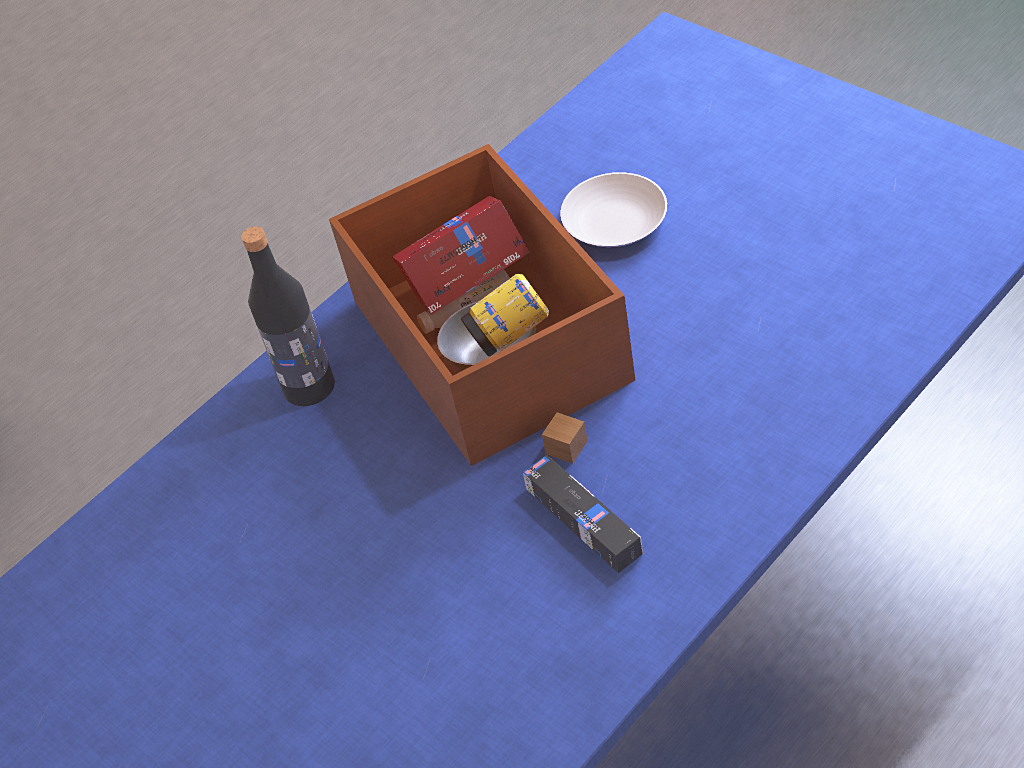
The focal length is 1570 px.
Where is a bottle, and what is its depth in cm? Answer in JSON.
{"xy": [286, 326], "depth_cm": 210.0}
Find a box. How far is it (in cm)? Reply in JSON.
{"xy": [461, 254], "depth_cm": 219.3}
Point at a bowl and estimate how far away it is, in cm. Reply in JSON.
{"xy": [613, 209], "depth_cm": 238.9}
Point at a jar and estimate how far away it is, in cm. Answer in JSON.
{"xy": [505, 315], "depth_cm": 207.1}
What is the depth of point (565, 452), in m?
2.072
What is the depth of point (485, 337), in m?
2.077
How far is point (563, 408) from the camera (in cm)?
212.4
